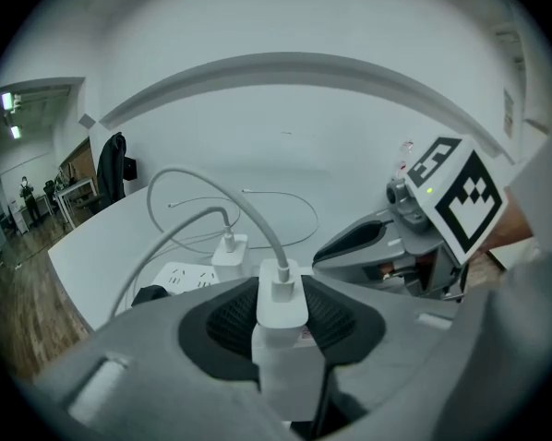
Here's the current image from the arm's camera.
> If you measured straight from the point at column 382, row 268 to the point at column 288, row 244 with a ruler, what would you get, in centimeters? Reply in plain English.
About 17.9 cm apart.
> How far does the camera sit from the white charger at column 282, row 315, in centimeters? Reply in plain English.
The white charger at column 282, row 315 sits about 8.3 cm away.
